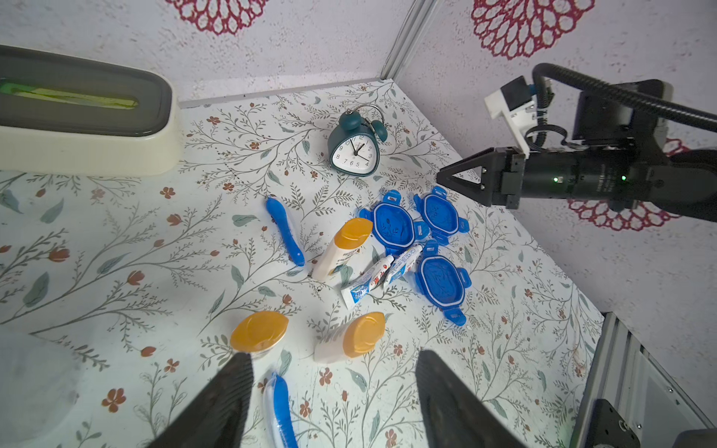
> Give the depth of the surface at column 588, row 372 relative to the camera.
16.9 in.
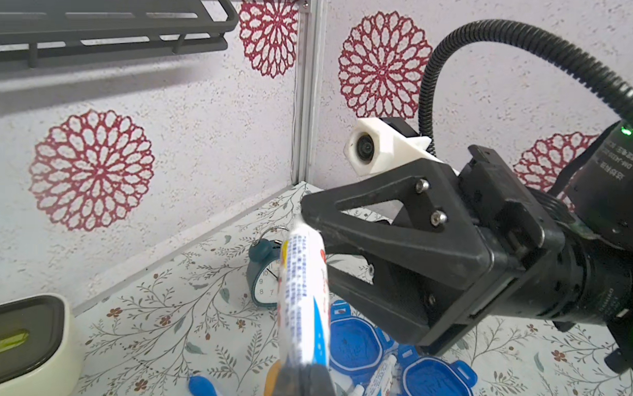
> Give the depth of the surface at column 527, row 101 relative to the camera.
22.1 in.
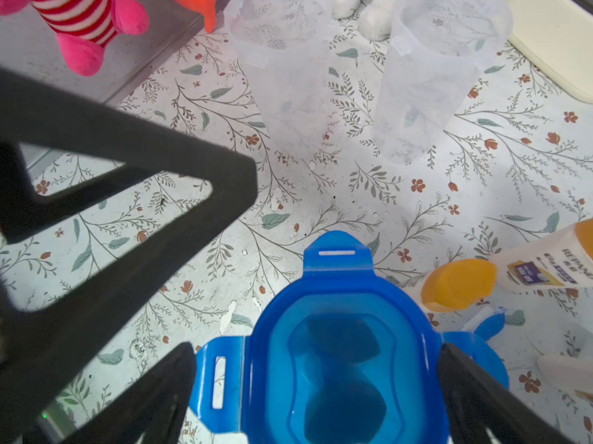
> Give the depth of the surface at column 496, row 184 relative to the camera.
10.4 in.
